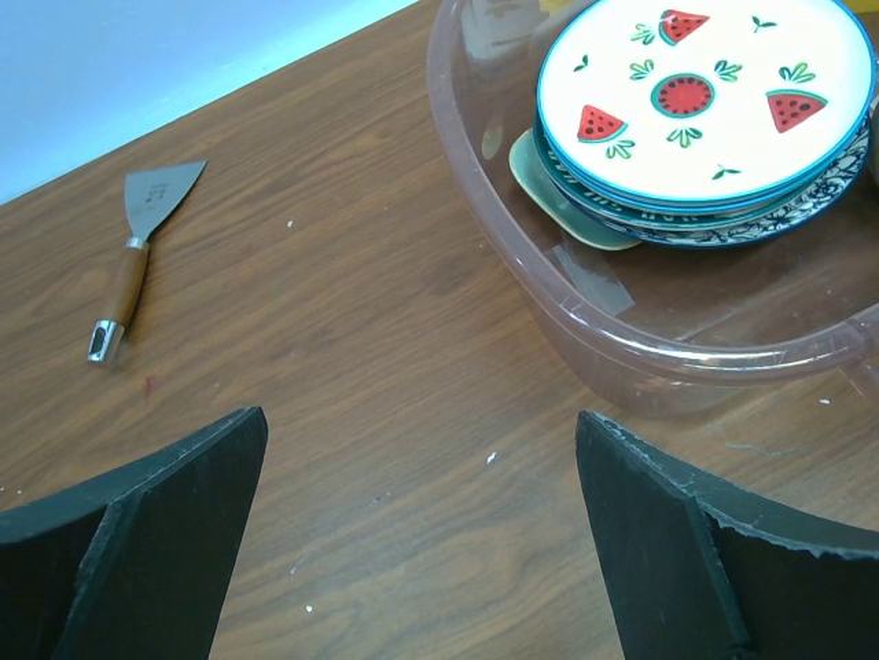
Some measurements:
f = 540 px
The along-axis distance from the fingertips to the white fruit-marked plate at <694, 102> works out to 27 cm.
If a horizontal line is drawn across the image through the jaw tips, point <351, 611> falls below it.
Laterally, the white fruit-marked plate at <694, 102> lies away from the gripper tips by 18 cm right.
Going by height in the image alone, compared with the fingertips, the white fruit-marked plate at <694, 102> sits higher.
